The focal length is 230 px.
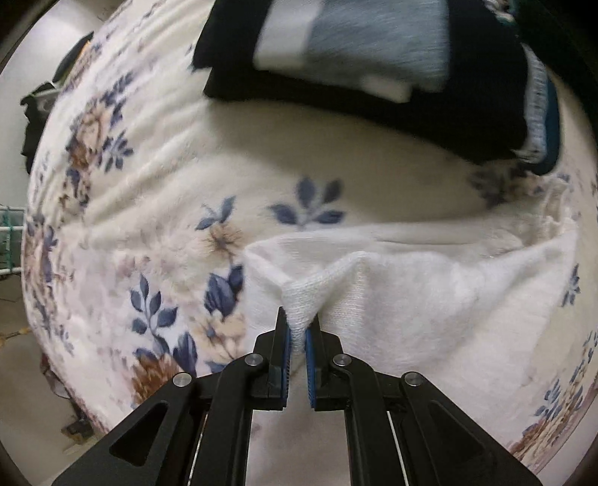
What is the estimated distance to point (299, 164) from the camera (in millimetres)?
169

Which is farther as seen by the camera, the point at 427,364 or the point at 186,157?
the point at 186,157

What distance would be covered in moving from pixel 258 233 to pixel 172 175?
109 mm

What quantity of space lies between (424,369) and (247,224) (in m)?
0.164

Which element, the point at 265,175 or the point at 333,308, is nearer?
the point at 333,308

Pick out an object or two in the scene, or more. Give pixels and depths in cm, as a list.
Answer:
- blanket (147, 209): 19.4 cm

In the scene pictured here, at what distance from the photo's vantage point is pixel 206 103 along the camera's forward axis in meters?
0.188

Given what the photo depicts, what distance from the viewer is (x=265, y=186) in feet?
0.594

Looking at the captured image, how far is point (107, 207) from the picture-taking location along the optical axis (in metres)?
0.196

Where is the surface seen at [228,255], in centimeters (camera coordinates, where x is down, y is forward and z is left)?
(1.0, 18.2, 5.7)

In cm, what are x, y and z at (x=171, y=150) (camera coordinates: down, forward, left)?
(-9.4, 19.2, 12.7)

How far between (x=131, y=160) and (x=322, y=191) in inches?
8.60

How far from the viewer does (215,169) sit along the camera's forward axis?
18.5 centimetres

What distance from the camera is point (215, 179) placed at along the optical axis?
185mm

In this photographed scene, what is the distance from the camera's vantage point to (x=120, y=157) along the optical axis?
20.4 cm

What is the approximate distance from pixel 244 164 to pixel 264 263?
87 millimetres

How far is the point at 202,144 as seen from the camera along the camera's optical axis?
0.187 m
